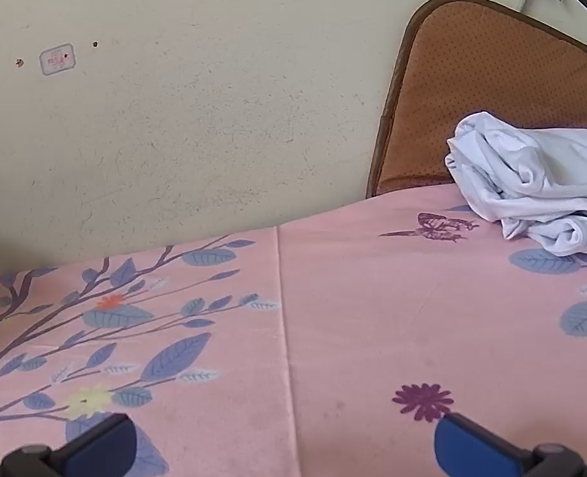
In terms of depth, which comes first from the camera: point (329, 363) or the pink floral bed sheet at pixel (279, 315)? Point (329, 363).
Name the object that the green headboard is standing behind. The headboard-like panel is brown, not green, and it stands behind the bunched white cloth.
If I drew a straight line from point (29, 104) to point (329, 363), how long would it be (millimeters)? Approximately 363 millimetres.
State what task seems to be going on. The gripper seems to be about to pick up or tidy the white cloth on the bed, though it isn't holding anything yet.
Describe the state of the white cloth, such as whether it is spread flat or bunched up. Bunched up and crumpled
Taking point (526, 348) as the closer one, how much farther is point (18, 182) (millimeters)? Approximately 200 millimetres.
